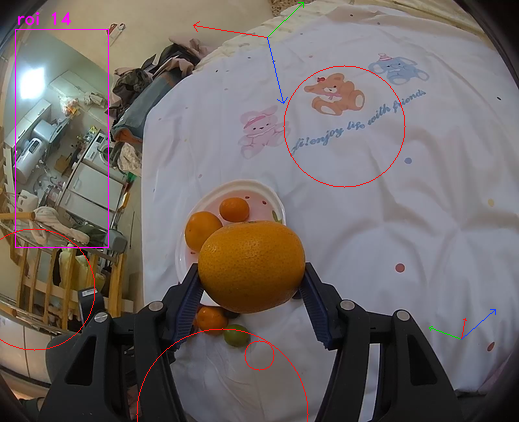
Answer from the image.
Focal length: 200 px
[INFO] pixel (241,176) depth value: 35 cm
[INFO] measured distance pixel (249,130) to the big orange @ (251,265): 36 cm
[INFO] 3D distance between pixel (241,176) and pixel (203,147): 17 cm
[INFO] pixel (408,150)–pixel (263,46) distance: 73 cm
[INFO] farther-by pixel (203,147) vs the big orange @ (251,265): 36 cm
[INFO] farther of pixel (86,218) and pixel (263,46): pixel (86,218)
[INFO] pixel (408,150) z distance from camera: 19 cm
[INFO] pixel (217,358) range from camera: 22 cm
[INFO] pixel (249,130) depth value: 39 cm
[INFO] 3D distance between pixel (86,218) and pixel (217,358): 247 cm
